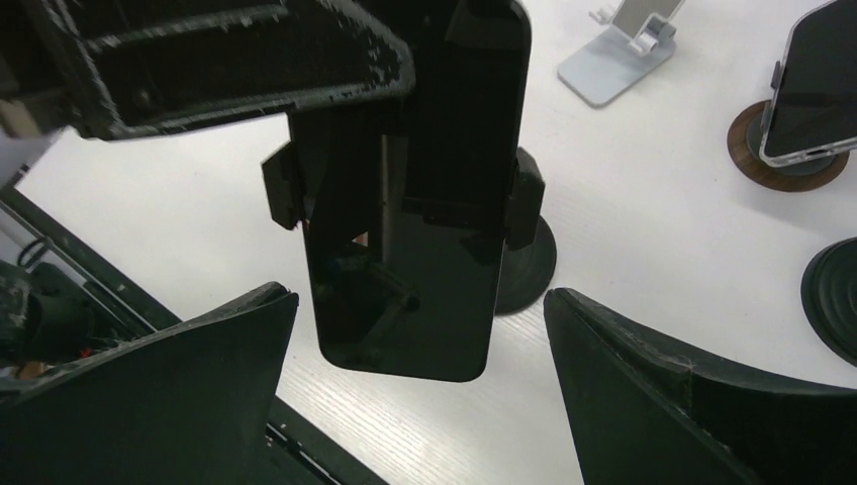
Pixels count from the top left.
To line up with the black round disc at <528, 268>, should the gripper sidestep left or right?

right

To get the phone at <811, 130> over to the black round disc at <528, 268>, would it have to go right or left in the image?

left

The direction from the black round disc at <528, 268> to the phone at <811, 130> in the image: down or up?

up

